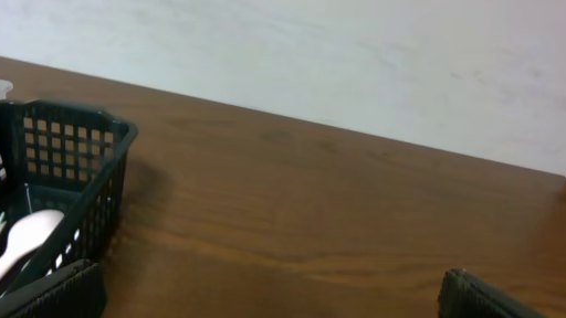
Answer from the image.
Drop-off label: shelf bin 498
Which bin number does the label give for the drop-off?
Bin 498

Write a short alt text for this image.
A dark slotted basket on a brown wooden table beside a pale wall.

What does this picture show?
A dark plastic basket with a white spoon-like item in it stands at the left of a mostly bare brown wooden surface, with a pale wall behind.

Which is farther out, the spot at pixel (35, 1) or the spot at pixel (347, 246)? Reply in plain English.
Out of the spot at pixel (35, 1) and the spot at pixel (347, 246), the one further from the camera is the spot at pixel (35, 1).

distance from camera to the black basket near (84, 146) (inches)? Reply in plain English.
The estimated depth of the black basket near (84, 146) from the camera is 13.0 in.

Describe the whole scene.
A brown wooden surface fills most of the view, with a plain pale wall behind it. On the left is a dark basket with slotted sides, holding a white item that looks like a spoon. Dark gripper tips show at the two lower corners, and the rest of the surface is mostly empty.

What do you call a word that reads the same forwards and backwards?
A palindrome

